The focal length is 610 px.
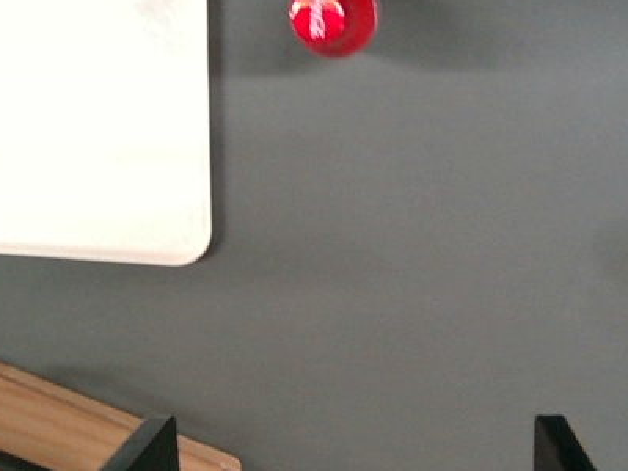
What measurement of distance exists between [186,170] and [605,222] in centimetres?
35.0

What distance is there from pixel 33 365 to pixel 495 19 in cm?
50.4

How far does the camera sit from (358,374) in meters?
0.56

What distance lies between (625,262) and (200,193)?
365 millimetres

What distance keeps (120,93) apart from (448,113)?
10.09 inches

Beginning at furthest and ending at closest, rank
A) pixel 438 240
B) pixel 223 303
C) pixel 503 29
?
pixel 223 303
pixel 438 240
pixel 503 29

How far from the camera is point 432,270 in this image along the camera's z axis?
1.691 ft

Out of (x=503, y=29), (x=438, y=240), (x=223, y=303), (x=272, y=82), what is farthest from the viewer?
(x=223, y=303)

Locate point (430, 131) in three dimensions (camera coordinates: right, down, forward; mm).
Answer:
(93, -83, 473)

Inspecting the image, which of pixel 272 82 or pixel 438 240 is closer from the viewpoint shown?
pixel 272 82

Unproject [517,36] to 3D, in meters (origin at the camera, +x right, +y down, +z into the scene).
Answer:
(0.154, -0.151, 0.440)

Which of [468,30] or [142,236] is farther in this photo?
[142,236]

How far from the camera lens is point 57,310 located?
0.56 m

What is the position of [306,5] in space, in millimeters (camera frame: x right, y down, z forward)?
(-3, -115, 300)

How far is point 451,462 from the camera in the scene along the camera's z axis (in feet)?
1.92

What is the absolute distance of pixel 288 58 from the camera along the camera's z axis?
0.47 metres

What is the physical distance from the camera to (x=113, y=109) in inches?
19.38

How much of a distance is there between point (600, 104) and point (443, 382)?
0.923ft

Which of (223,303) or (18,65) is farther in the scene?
(223,303)

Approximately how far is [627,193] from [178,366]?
423 mm

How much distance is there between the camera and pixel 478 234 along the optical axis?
0.50 meters

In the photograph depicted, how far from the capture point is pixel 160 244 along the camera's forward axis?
0.53m

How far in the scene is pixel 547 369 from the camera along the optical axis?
1.768 ft
